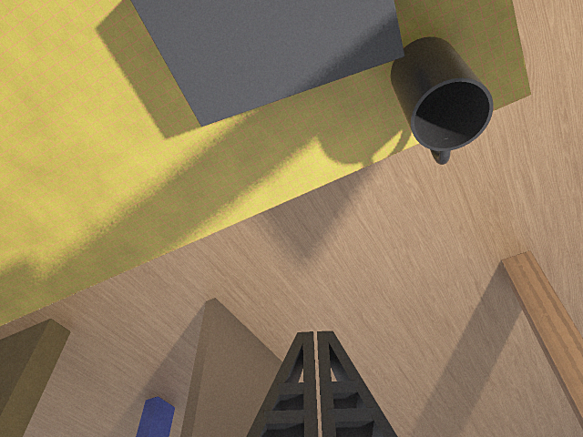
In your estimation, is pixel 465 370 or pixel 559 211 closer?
pixel 559 211

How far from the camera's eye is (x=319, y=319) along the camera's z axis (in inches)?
71.22

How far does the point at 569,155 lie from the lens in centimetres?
128.6

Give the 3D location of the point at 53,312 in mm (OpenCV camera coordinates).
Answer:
(-986, 390, 1781)

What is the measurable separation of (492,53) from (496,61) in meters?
0.011

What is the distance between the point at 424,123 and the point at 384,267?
1.242 meters

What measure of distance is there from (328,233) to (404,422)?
5.056ft

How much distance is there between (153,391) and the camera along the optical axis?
7.247ft

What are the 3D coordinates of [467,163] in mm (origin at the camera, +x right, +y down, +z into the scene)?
(534, -167, 1305)

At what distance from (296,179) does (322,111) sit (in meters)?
0.093

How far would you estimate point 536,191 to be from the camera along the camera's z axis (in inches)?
54.09

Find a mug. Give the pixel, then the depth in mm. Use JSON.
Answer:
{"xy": [446, 105], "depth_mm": 426}

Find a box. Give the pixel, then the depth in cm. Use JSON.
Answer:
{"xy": [266, 47], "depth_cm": 35.0}

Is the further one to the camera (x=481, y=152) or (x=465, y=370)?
(x=465, y=370)

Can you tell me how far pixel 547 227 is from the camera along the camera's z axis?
1473mm

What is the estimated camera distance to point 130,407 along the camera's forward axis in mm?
2318

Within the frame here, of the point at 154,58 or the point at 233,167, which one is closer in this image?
the point at 154,58

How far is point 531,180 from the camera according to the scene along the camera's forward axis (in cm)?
134.6

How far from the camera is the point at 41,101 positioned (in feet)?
1.491
